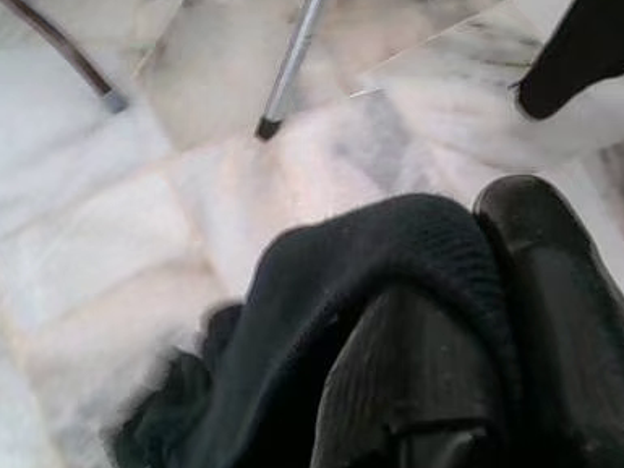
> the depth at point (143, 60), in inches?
It's 39.2 in away.
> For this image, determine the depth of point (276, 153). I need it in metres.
I'd say 0.917 m.
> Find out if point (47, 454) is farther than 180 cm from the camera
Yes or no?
No
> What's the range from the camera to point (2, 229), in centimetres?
Point (2, 229) sits about 86.3 cm away.
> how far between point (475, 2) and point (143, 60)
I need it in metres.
Just about 0.551 m.
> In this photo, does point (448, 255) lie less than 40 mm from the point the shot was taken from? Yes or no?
No
